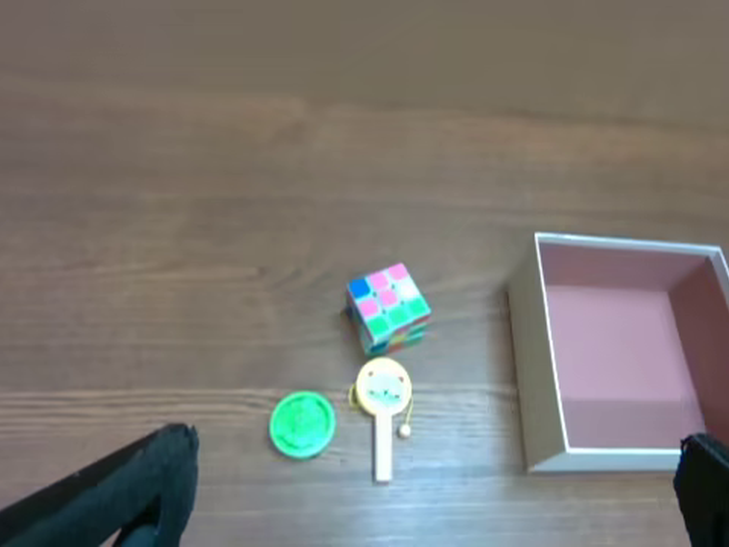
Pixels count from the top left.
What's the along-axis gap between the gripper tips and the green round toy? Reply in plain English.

The forward distance from the fingertips along the gripper's pointing direction to the green round toy is 241 millimetres.

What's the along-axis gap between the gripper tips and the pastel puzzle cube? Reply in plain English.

The forward distance from the fingertips along the gripper's pointing direction to the pastel puzzle cube is 298 millimetres.

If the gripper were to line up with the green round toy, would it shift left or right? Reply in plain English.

The green round toy lies to the gripper's left.

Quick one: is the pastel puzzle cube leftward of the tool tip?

Yes.

